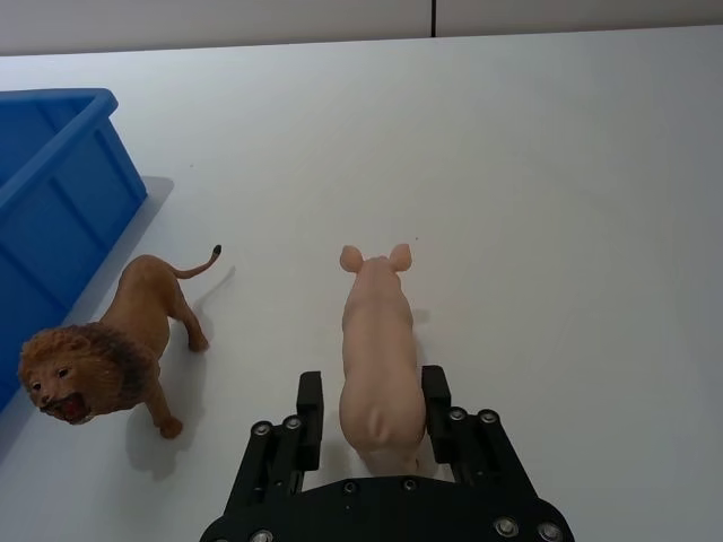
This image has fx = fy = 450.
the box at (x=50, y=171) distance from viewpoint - 222 millimetres
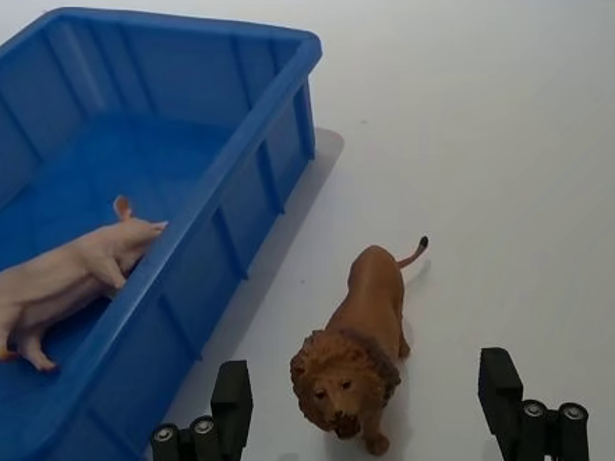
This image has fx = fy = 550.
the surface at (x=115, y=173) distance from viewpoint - 340 millimetres
